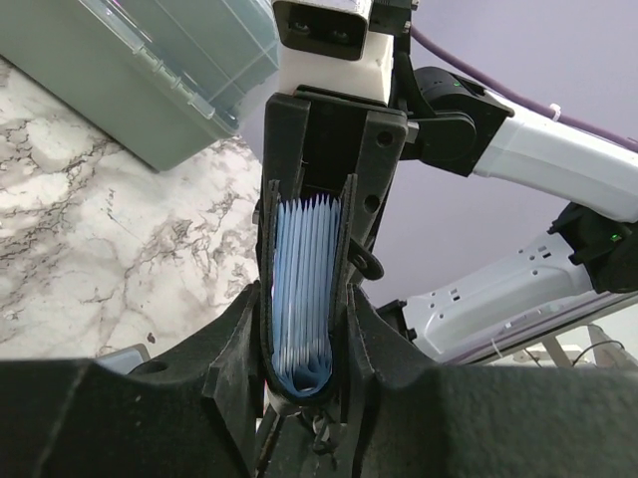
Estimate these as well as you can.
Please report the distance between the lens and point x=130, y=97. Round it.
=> 38 centimeters, roughly.
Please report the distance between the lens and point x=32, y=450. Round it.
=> 3 centimeters, roughly.
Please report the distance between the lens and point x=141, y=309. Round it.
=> 34 centimeters, roughly.
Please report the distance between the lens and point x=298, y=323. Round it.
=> 12 centimeters, roughly.
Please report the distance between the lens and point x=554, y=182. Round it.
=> 32 centimeters, roughly.
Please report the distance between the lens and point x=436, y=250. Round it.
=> 76 centimeters, roughly.
